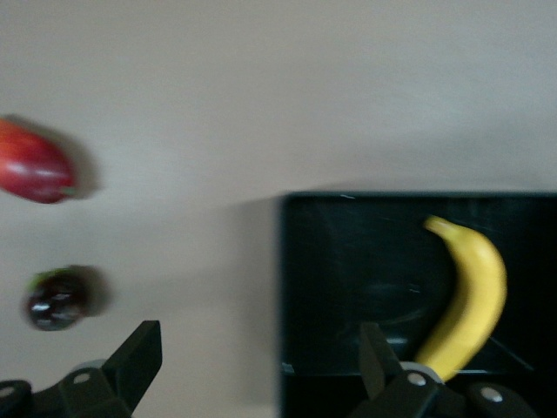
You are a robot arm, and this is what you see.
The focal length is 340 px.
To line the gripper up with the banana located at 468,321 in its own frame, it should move 0.210 metres right and 0.071 metres down.
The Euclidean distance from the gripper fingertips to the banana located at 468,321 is 0.290 metres.
